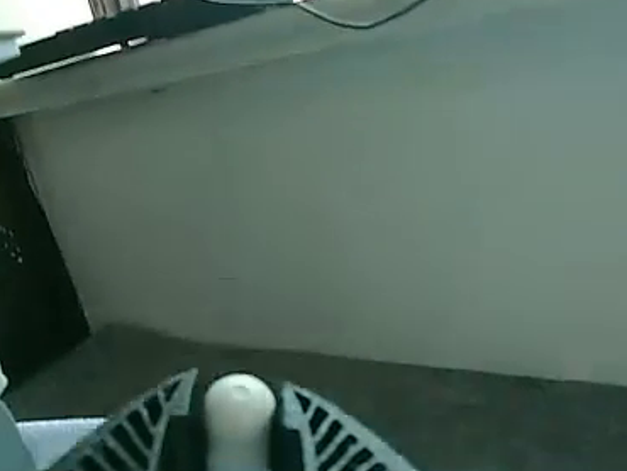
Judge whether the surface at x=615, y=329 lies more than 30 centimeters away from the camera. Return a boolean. true
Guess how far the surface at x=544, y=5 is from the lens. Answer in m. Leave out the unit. 0.380
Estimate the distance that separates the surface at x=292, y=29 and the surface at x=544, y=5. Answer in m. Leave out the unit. 0.144
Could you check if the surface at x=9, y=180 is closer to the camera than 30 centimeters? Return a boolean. false
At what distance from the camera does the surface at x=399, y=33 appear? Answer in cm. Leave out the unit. 41.5
